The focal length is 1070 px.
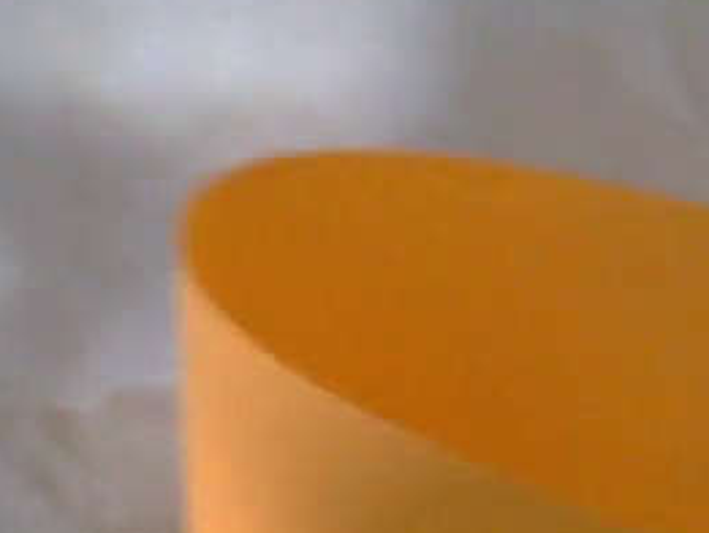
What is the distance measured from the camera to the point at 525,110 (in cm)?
11.7

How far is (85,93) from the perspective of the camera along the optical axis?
0.158 meters

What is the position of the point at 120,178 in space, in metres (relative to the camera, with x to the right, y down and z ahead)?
(-0.034, -0.012, 0.155)

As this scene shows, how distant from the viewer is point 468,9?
0.120 meters

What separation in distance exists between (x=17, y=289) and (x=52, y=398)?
19 millimetres

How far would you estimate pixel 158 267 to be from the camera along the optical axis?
0.496 feet

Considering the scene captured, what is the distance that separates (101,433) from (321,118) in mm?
63

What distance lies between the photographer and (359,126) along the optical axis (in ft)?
0.425

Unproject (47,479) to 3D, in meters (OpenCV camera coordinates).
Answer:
(-0.051, 0.035, 0.171)

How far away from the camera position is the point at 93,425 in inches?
6.40

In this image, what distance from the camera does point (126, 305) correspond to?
6.15 inches

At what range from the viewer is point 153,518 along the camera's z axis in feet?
0.512

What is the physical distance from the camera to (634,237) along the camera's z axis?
0.346 feet

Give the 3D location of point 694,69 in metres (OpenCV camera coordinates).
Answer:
(0.032, -0.018, 0.107)
